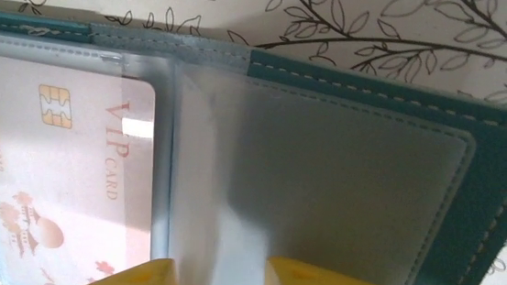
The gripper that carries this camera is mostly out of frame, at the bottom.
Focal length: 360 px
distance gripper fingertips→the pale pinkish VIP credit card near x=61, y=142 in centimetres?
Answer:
About 5.5 centimetres straight-line.
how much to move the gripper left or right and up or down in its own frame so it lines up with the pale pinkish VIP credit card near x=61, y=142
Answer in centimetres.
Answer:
You'd move 4.3 centimetres to the left and 3.0 centimetres up.
